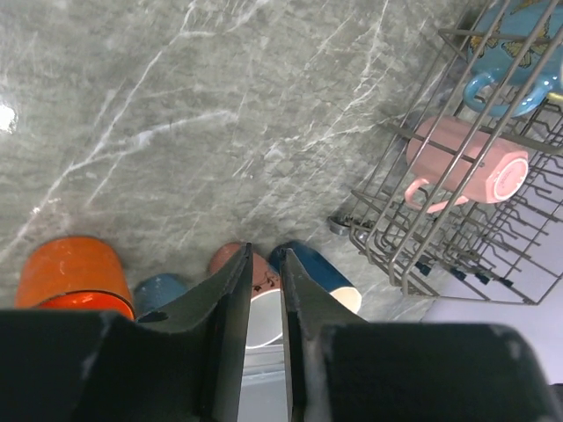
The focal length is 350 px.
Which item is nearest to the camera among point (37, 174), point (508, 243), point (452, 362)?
point (452, 362)

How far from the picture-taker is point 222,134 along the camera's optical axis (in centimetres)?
34.2

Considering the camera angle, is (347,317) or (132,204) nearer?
(347,317)

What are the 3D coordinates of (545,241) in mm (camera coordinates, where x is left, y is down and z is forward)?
(-539, 57, 691)

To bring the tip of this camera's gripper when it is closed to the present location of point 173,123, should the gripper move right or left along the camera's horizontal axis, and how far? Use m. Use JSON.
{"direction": "left", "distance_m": 0.092}

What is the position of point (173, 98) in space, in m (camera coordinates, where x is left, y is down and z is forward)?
(0.094, -0.102, 0.304)

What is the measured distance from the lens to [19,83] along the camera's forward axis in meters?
0.247

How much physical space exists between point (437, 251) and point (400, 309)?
154 millimetres

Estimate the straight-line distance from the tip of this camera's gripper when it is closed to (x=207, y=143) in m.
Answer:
0.219

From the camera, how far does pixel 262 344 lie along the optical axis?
0.372 metres

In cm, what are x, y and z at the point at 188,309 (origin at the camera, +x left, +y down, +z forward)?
(2.1, 2.2, 8.0)

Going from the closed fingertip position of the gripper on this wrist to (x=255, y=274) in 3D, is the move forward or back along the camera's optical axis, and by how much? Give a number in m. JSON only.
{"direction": "forward", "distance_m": 0.201}

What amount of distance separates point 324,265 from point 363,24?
268mm

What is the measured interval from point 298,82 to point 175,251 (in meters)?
0.226

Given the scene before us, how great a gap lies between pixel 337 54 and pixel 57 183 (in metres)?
0.296

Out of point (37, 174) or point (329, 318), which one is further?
point (37, 174)

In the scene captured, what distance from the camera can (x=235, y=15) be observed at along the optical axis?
294 mm

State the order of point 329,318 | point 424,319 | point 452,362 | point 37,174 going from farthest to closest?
point 424,319 → point 37,174 → point 329,318 → point 452,362

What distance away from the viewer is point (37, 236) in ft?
1.001

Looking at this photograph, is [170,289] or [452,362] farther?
[170,289]

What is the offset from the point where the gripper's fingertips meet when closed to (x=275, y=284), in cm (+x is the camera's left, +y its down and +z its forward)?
(-0.1, 5.3, 19.3)

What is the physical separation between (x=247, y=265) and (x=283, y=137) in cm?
27.3

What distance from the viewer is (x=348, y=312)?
8.3 centimetres

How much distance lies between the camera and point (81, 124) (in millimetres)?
279

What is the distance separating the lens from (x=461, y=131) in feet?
1.214

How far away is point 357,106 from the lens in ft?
1.333

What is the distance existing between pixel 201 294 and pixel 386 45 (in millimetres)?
386
